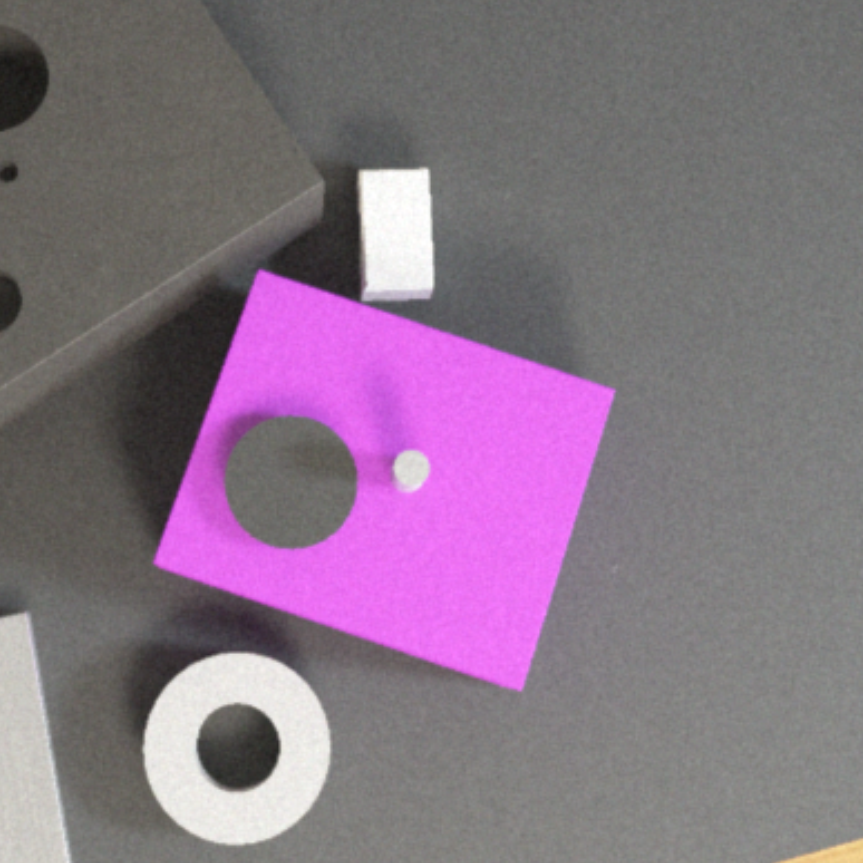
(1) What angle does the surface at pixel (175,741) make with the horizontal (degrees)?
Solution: About 0°.
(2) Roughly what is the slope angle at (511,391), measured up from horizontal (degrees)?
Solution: About 0°.
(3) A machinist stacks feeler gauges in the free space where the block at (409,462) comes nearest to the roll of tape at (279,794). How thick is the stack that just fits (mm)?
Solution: About 19 mm.
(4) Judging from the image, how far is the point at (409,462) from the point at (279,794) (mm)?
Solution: About 135 mm.
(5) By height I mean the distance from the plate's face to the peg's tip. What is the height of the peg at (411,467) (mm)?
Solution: About 26 mm.
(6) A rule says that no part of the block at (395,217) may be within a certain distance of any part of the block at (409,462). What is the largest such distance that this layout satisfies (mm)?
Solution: About 11 mm.
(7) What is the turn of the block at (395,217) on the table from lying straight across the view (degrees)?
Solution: About 87°.
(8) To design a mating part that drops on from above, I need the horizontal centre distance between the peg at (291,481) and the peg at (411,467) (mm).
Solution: About 41 mm.
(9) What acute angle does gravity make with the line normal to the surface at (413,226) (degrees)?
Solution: About 0°.
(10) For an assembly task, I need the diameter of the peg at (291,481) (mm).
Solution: About 48 mm.
